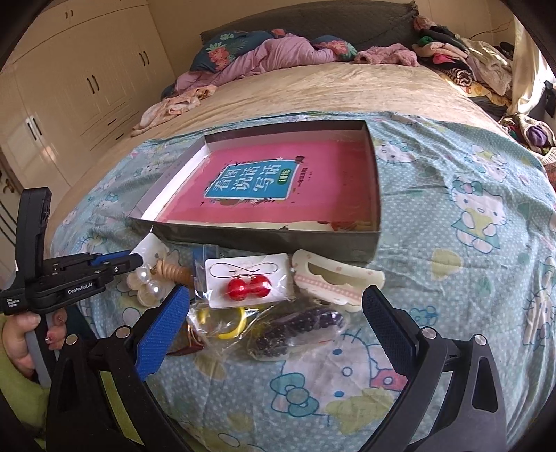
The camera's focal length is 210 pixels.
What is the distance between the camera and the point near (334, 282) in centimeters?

About 15.3 centimetres.

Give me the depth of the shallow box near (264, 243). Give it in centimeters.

About 18.7 centimetres.

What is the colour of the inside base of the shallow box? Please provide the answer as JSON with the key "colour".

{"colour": "pink"}

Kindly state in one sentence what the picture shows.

The picture shows a gripper with two fingers positioned before a pile of small items and a shallow box on a floral-patterned cloth.

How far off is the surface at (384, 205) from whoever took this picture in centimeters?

About 20.6 centimetres.

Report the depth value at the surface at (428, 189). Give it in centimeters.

About 19.8 centimetres.

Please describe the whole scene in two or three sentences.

A shallow box with a dark rim and a pink interior rests on a floral-patterned cloth, with a blue rectangular item lying inside it and a pile of small assorted items in front of it. Two black gripper fingers with blue tips extend from the bottom of the view, and a hand holds a black device at the left. Pale cabinets, cushions and heaps of folded fabric are visible in the background.

